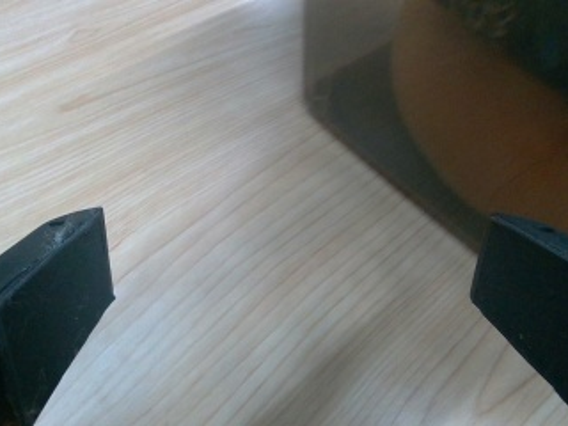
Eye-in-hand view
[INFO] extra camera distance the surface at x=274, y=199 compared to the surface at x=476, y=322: 2.4 cm
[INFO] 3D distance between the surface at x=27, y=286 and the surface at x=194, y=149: 13.5 cm
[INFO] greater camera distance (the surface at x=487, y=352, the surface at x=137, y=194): the surface at x=137, y=194
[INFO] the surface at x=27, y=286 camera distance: 6.1 cm
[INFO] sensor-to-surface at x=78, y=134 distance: 18.9 cm
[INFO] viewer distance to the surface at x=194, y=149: 18.8 cm
